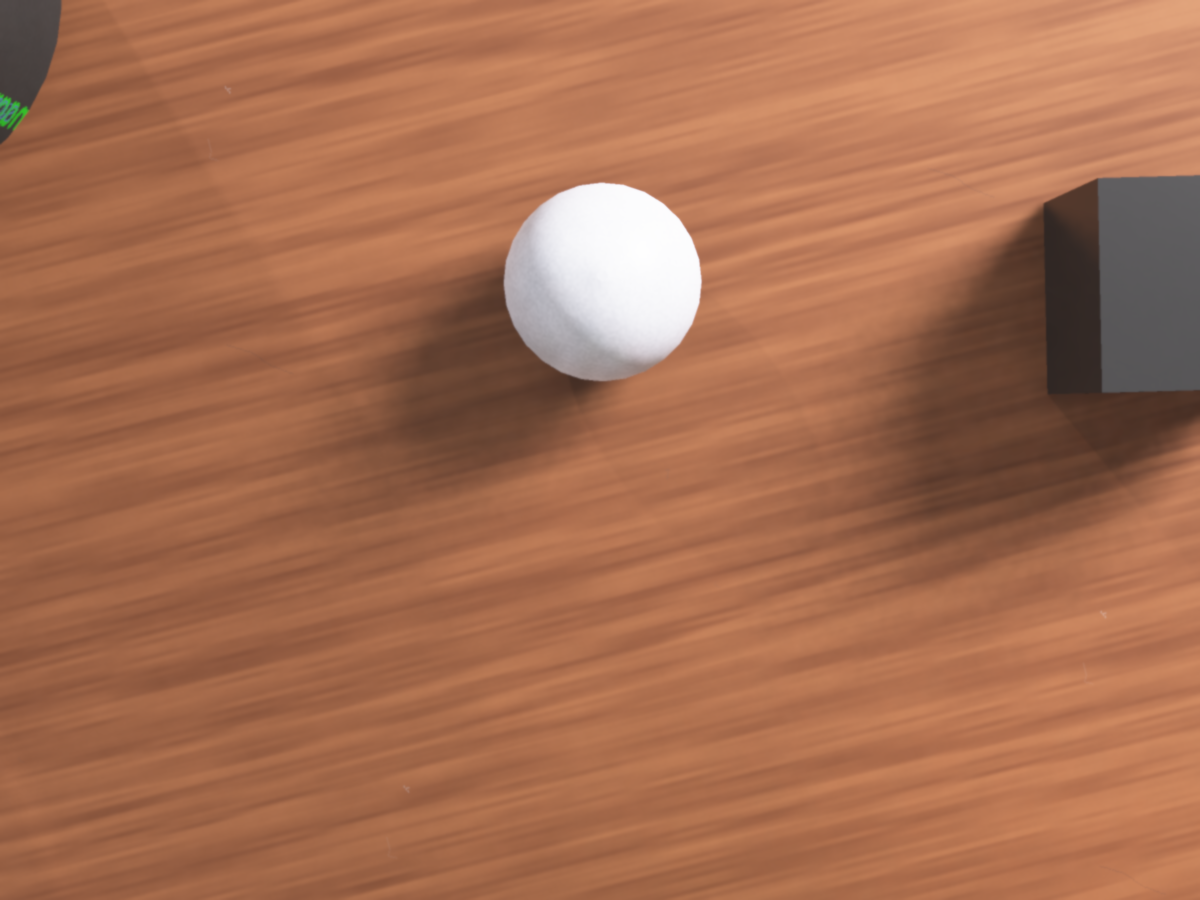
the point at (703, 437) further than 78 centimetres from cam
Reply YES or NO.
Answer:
NO.
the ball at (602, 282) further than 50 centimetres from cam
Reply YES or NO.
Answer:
NO.
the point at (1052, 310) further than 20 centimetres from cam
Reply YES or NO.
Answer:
YES.
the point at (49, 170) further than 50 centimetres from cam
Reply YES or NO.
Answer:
NO.
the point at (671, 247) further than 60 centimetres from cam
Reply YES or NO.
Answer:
NO.
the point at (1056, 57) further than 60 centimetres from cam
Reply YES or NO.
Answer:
NO.
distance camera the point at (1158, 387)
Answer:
About 33.3 centimetres.
